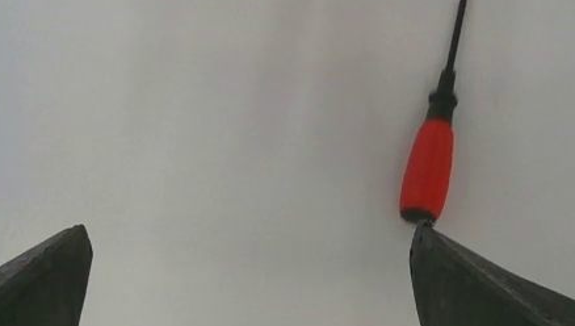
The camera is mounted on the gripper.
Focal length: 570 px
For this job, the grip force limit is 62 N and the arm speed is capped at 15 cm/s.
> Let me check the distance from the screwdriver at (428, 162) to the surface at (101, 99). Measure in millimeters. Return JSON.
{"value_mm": 195}
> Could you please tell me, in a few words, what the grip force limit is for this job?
62 N
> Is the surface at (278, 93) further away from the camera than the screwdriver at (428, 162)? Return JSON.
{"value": true}
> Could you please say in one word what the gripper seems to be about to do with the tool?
Grasping
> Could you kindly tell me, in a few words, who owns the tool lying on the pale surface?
Can't tell from the photo
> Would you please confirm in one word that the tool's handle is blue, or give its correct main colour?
Red
